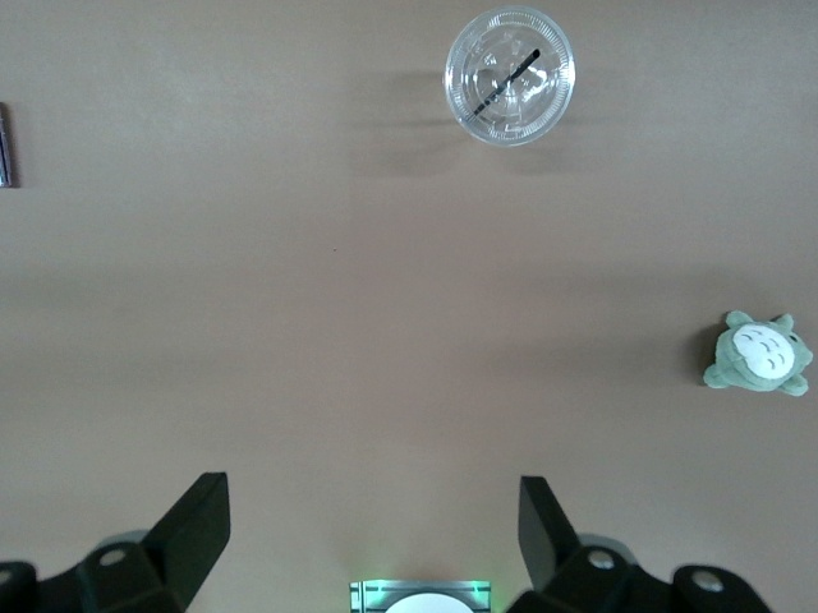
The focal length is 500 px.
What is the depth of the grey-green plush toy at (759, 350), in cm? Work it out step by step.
Real size ≈ 7.5 cm
Edge pixels: (756, 390), (762, 321)
Apparent size = sqrt((762 - 756)^2 + (390 - 321)^2) = 69 px
Distance = focal length * real size / apparent size = 500 * 7.5 / 69 = 54.3 cm
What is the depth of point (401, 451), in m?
0.609
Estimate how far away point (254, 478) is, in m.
0.621
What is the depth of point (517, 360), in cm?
57.8
